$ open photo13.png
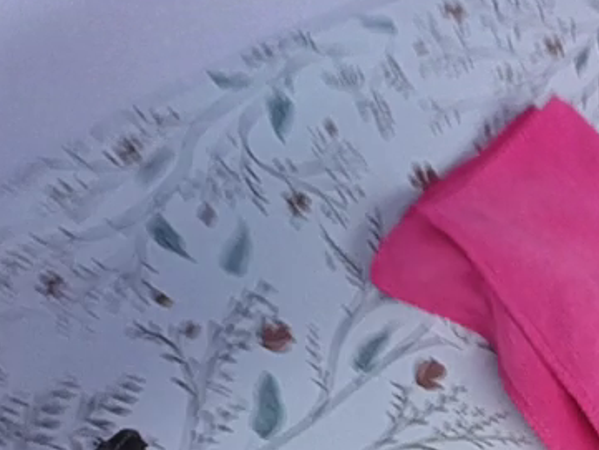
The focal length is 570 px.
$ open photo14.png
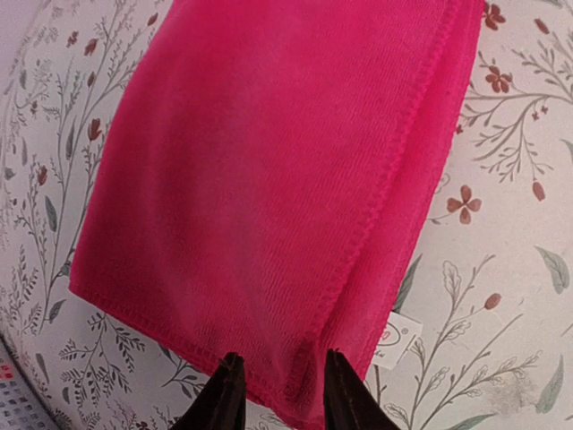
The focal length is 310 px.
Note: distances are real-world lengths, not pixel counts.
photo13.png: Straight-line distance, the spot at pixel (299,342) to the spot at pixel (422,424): 7 centimetres.
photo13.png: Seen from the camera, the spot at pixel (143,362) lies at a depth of 27 centimetres.
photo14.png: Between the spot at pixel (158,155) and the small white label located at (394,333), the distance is 13 centimetres.
